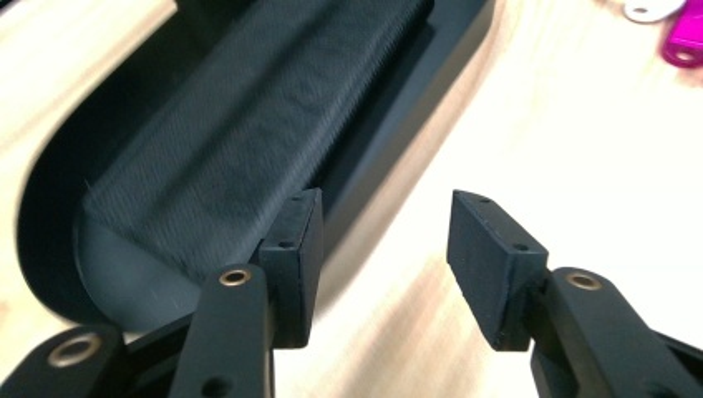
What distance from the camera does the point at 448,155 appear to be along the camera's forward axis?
0.174 meters

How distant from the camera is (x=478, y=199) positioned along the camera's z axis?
96 millimetres

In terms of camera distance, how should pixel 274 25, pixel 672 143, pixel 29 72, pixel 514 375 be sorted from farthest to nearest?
pixel 29 72 → pixel 274 25 → pixel 672 143 → pixel 514 375

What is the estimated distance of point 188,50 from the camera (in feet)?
0.709

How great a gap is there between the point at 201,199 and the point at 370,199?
3.03 inches

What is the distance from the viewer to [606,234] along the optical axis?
146mm

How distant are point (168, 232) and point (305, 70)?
112 millimetres

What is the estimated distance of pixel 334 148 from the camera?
0.561 ft

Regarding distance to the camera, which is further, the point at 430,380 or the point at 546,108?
the point at 546,108

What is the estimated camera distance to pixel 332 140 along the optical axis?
169 mm

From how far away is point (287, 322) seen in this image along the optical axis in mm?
78

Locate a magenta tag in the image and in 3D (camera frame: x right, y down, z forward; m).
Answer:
[683, 38], at (0.159, -0.077, 0.172)

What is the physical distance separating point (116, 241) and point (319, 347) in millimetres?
118

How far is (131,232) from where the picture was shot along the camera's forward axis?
0.521 ft

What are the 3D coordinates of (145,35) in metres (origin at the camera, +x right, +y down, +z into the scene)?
(-0.150, -0.119, 0.259)

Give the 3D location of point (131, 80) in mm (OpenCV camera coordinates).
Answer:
(-123, -66, 199)

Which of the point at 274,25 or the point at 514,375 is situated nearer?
the point at 514,375

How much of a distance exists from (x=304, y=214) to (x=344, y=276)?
7.3cm
